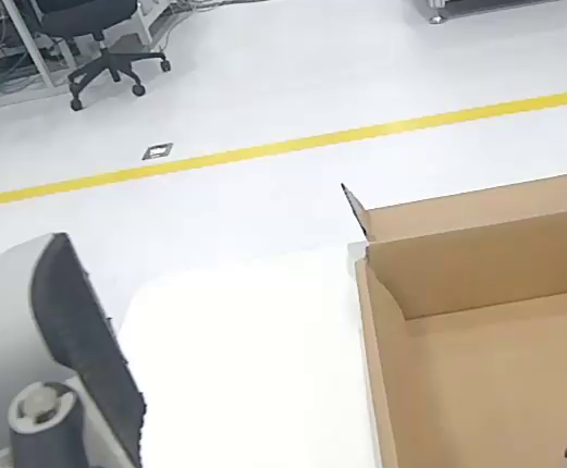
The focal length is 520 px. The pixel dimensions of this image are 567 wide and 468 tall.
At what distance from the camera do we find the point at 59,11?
9.478ft

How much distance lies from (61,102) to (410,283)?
3.182 m

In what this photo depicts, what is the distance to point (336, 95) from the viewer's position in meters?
2.406

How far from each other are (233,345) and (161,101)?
2.567 meters

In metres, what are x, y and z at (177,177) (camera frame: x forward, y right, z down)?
(2.138, -0.417, -0.222)

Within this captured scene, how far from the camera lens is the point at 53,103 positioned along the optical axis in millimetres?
3146

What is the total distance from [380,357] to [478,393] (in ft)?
0.296

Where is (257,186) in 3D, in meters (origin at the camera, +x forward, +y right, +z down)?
(1.946, -0.093, -0.173)

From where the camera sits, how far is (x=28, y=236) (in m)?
2.053

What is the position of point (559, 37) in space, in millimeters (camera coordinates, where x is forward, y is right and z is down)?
(2352, 1301, -933)

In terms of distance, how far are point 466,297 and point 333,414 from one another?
13.2 cm

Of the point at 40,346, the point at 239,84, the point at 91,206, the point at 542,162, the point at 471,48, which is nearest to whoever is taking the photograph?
the point at 40,346

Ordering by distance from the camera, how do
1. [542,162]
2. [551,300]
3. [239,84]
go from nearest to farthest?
1. [551,300]
2. [542,162]
3. [239,84]

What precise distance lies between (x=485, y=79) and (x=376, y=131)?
57.6cm

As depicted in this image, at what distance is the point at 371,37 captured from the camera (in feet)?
9.337

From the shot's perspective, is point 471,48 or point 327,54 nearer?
point 471,48

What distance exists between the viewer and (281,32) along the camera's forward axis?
3245 millimetres

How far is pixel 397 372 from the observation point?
0.984 feet

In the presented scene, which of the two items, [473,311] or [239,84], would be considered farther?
[239,84]

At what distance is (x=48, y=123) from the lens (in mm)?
2933

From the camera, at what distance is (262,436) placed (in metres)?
0.353

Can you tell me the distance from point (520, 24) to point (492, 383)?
8.971 ft

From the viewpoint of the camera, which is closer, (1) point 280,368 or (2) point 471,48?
(1) point 280,368
